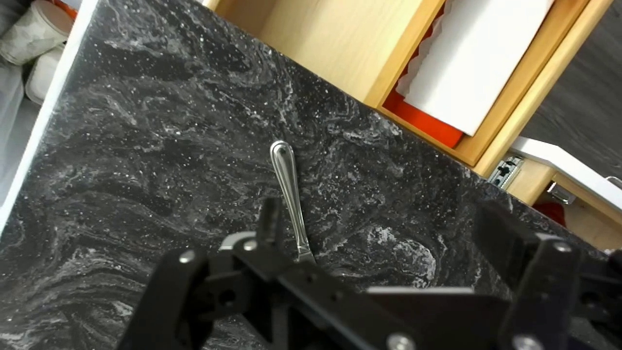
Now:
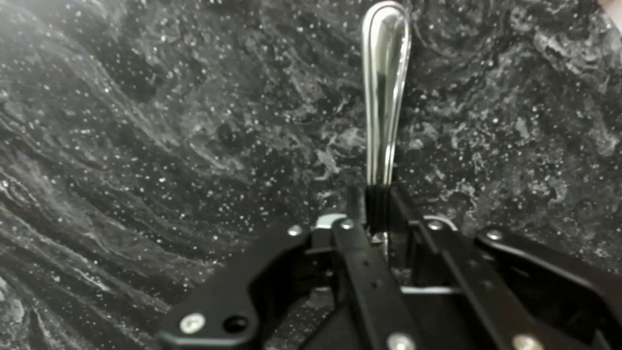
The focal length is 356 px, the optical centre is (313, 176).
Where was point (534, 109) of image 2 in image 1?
[354, 166]
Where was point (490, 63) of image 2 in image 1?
[324, 152]
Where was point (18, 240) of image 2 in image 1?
[132, 288]
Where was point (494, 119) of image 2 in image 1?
[336, 176]
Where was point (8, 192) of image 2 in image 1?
[122, 269]
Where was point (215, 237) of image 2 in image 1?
hidden
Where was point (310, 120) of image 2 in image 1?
[246, 202]
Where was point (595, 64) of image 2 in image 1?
[378, 137]
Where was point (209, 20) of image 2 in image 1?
[186, 173]
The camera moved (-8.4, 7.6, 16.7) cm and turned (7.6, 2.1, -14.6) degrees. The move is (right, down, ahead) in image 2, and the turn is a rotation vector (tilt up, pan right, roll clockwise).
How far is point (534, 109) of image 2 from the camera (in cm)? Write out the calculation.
Same point in image 1: (354, 166)
Lens distortion: small
With the camera's turn undone = (354, 166) rotated by (-7.6, -2.1, 14.6) degrees = (336, 222)
Disparity in x = 336 - 534 = -198 px
Pixels from centre = 336 - 313 = 23 px
Depth = (focal length * move right - pixels from centre * move ahead) / disparity = (356 * (-8.4) - 23 * 16.7) / (-198) = (-2990.4 - 384.1) / (-198) = -3374.5 / (-198) = 17.0 cm
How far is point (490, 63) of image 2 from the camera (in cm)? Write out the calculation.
Same point in image 1: (324, 152)
Lens distortion: small
With the camera's turn undone = (324, 152) rotated by (-7.6, -2.1, 14.6) degrees = (311, 201)
Disparity in x = 311 - 490 = -179 px
Pixels from centre = 311 - 313 = -2 px
Depth = (focal length * move right - pixels from centre * move ahead) / disparity = (356 * (-8.4) - (-2) * 16.7) / (-179) = (-2990.4 - (-33.4)) / (-179) = -2957 / (-179) = 16.5 cm
